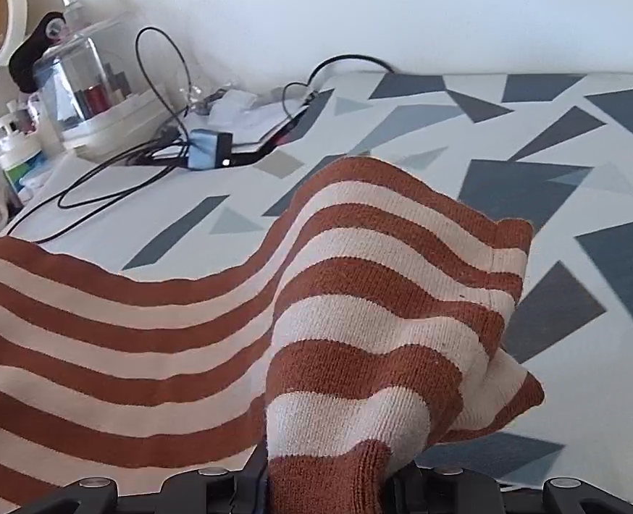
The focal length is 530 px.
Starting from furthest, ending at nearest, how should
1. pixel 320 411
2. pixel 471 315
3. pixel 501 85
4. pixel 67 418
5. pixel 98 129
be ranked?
pixel 98 129 > pixel 501 85 > pixel 67 418 > pixel 471 315 > pixel 320 411

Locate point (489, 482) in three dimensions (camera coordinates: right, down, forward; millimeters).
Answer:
(31, 40, 86)

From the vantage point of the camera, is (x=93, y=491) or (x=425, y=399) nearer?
(x=93, y=491)

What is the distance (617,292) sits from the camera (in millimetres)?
313

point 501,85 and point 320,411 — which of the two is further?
point 501,85

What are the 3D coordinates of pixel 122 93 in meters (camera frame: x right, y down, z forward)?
(-0.339, -0.293, 0.876)

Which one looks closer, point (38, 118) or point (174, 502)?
point (174, 502)

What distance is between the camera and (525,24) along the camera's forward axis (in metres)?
0.65

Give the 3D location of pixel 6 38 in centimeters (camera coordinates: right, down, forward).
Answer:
(-59.0, -43.4, 85.2)

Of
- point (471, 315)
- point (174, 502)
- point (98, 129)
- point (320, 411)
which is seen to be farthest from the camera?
point (98, 129)

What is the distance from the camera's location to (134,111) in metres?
0.88

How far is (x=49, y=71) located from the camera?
2.669 ft

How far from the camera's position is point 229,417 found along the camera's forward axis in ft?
0.62

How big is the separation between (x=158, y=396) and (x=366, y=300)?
0.396ft

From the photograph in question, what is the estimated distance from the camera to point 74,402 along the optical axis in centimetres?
20.8

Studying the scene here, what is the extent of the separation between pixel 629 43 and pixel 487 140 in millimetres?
297

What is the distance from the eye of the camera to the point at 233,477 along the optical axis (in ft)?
0.32

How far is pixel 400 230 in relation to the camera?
6.03 inches

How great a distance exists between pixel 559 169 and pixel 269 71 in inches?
21.87

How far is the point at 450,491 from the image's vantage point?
87mm

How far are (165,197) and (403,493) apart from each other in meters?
0.56

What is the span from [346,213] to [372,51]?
2.274 ft

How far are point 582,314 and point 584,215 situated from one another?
4.62 inches
